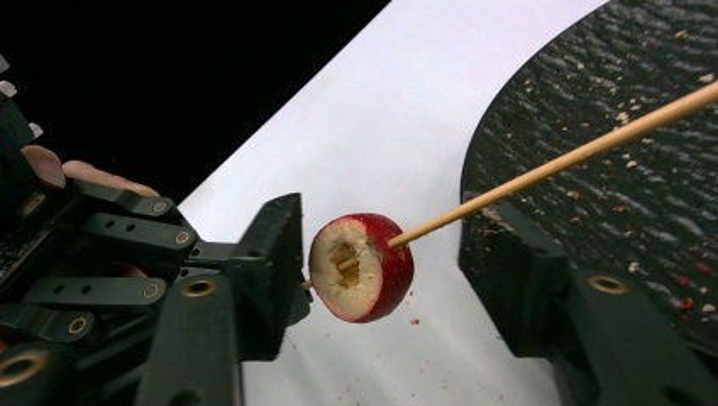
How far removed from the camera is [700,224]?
11.4cm

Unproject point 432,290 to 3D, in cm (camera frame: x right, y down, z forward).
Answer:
(3.4, 4.0, 16.9)

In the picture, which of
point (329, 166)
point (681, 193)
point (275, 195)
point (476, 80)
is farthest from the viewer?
point (275, 195)

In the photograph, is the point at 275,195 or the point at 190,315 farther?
the point at 275,195

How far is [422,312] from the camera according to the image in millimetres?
165

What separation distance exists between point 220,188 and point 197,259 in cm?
26.0

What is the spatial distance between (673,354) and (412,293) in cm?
12.5

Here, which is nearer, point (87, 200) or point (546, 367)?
point (546, 367)

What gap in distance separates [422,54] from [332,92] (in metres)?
0.107

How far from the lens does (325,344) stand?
185mm

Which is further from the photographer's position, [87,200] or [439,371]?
[87,200]

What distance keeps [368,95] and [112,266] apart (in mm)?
240

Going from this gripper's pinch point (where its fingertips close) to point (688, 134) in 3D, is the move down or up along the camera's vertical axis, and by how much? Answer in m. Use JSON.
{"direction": "up", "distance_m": 0.031}

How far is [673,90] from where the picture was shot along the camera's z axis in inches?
5.73

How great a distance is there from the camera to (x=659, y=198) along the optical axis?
0.125 metres

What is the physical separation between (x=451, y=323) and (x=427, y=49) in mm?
250

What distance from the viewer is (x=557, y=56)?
181 millimetres

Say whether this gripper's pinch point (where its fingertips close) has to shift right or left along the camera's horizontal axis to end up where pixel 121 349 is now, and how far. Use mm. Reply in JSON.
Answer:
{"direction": "left", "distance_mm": 49}

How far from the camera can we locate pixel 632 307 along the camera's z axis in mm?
62

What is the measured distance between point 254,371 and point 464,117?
195mm

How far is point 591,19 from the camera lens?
0.179 meters

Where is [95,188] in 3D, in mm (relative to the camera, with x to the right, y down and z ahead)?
(-126, -7, 175)

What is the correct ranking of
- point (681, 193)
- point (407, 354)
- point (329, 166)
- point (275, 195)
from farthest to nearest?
point (275, 195) > point (329, 166) > point (407, 354) > point (681, 193)

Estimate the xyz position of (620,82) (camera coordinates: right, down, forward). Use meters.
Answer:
(0.115, -0.053, 0.160)

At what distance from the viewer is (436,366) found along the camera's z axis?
0.146 meters

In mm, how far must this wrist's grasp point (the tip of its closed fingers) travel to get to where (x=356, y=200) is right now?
133

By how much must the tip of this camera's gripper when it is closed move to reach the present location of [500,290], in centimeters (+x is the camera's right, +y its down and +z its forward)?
(2.3, 1.3, -3.0)
